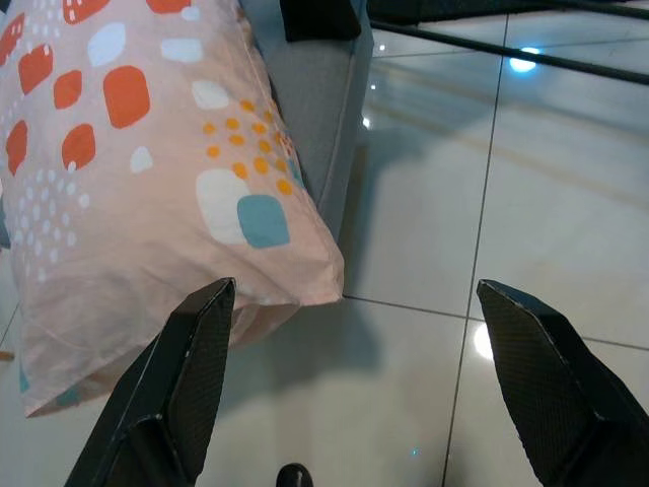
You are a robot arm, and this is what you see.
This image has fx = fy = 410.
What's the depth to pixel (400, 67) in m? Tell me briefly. The camera sees pixel (400, 67) at a depth of 0.939 m.
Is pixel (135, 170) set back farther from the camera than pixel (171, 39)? No.
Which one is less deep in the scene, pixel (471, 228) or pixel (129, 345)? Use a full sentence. Of pixel (471, 228) and pixel (129, 345), nearest the camera position is pixel (129, 345).
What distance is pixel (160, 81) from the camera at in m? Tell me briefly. The camera's distance to pixel (160, 81) comes out to 0.382 m.
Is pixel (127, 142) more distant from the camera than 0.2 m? Yes.
